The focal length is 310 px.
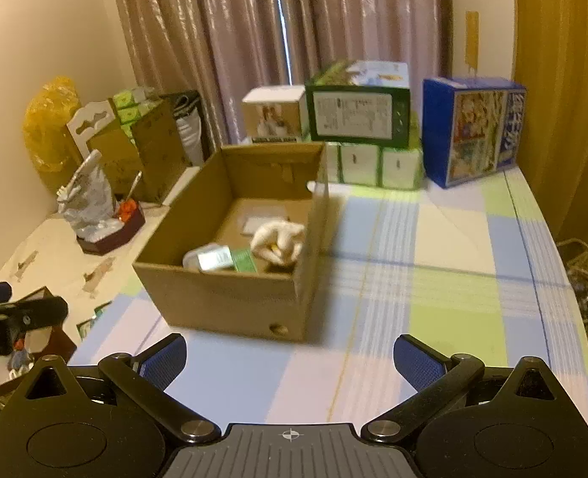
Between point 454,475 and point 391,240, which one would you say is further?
point 391,240

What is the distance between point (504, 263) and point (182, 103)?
163.2cm

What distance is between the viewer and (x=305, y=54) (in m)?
1.406

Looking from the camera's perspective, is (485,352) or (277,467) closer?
(277,467)

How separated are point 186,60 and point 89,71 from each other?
24.43 inches

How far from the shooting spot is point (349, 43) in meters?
1.331

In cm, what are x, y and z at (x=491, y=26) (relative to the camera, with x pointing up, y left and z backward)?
(63.8, -58.0, -64.1)

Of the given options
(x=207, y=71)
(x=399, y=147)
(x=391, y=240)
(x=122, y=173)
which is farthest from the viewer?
(x=207, y=71)

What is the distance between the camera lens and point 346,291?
0.465m

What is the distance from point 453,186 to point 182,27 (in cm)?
163.2

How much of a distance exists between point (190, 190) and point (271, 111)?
0.904ft

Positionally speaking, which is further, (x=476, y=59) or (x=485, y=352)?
(x=476, y=59)

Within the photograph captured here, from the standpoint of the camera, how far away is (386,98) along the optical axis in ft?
1.735

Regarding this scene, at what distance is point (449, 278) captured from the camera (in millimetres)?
454

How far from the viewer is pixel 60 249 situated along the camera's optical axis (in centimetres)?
113.0

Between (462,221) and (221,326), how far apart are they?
1.544 feet

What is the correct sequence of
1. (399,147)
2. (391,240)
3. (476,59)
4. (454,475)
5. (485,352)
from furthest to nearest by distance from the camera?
1. (476,59)
2. (399,147)
3. (391,240)
4. (485,352)
5. (454,475)

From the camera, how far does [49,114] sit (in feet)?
3.581

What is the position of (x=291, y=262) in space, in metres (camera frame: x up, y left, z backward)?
(-0.036, 0.003, -0.478)

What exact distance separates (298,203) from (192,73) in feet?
4.660

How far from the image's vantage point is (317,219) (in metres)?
0.456

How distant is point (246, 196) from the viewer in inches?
26.42

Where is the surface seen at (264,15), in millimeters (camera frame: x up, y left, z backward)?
(1143, 144, -1316)
